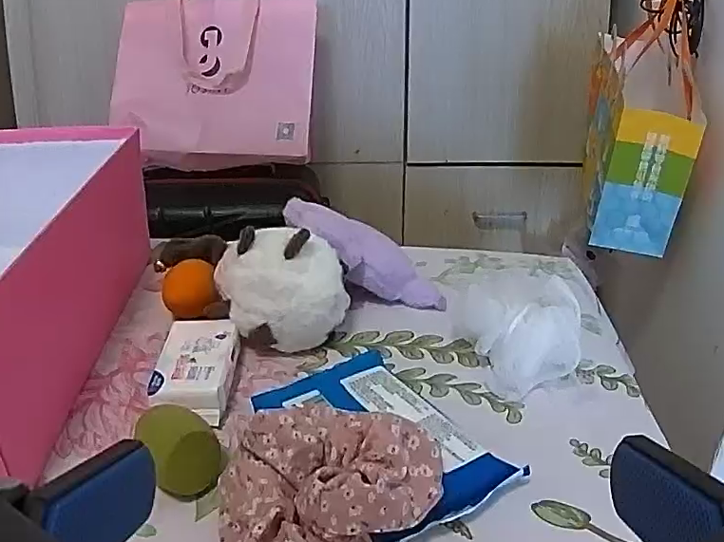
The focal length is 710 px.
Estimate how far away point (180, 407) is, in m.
0.340
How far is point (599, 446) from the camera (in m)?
0.373
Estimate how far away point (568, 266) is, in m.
0.592
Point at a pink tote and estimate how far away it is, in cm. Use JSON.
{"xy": [214, 76], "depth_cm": 102.1}
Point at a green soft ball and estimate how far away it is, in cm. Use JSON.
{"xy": [182, 444], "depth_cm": 31.9}
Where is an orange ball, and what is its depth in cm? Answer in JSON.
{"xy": [188, 286], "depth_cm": 45.7}
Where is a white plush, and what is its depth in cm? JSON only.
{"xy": [298, 294], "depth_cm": 41.9}
